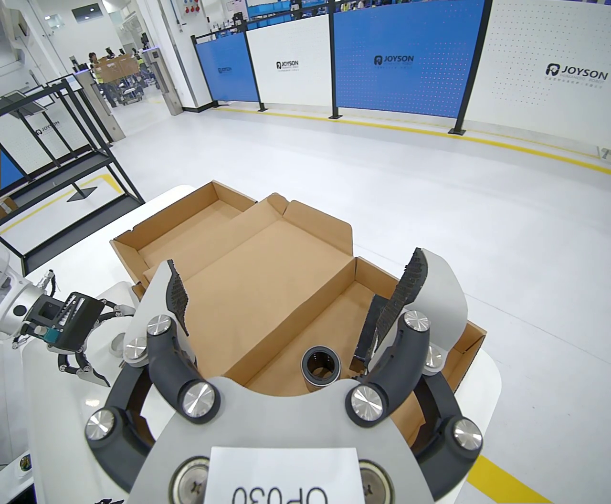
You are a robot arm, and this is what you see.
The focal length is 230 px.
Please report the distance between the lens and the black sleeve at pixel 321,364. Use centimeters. 32.0 centimeters.
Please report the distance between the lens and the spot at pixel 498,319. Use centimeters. 95.1 centimeters.
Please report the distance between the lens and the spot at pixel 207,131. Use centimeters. 332.2 centimeters.
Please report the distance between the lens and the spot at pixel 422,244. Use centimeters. 130.1 centimeters.
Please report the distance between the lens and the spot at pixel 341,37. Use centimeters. 208.0 centimeters.
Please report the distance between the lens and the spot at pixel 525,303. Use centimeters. 96.7 centimeters.
